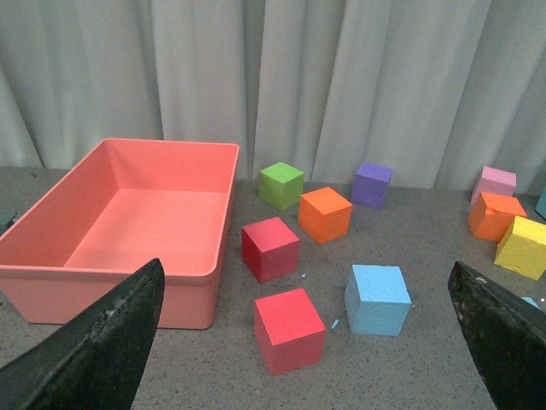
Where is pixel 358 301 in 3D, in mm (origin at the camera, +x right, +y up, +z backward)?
(100, -107, -395)

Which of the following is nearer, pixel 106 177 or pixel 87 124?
pixel 106 177

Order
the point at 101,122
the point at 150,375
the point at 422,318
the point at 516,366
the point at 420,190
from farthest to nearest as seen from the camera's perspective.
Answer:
the point at 420,190 > the point at 101,122 > the point at 422,318 > the point at 150,375 > the point at 516,366

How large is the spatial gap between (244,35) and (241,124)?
15.9 cm

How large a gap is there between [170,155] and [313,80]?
0.991 ft

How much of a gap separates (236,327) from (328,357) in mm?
115

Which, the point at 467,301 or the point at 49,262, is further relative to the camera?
the point at 49,262

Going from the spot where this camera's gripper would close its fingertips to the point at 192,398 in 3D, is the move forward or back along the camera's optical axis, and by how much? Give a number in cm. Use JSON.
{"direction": "forward", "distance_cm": 24.5}

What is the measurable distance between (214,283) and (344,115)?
0.425 m

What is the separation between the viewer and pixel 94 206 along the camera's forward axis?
57.2cm

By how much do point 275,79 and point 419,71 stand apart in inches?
10.26

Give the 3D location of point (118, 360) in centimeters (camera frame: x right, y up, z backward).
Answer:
(-3.4, -3.3, -7.4)

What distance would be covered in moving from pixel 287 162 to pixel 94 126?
40.9 cm

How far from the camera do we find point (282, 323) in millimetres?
356

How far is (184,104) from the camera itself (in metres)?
0.658

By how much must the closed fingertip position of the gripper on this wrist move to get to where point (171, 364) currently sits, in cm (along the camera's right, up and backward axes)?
(-12.2, -15.3, -27.4)

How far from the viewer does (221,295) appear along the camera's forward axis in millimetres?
459

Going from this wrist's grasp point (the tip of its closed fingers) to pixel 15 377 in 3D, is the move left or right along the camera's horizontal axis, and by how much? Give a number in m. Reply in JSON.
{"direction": "left", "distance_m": 0.054}

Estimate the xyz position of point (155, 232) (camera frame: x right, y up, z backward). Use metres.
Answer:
(-0.193, -0.037, -0.562)

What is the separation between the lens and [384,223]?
2.047 ft

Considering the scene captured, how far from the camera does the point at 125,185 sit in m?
0.668

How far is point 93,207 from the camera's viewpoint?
571 millimetres

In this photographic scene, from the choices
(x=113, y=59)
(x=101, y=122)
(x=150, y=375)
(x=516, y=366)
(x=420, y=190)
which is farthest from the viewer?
(x=420, y=190)

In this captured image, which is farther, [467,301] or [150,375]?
[150,375]

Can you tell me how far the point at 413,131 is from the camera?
26.36 inches

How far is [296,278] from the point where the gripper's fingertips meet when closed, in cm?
40.1

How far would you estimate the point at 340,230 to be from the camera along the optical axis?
0.573 meters
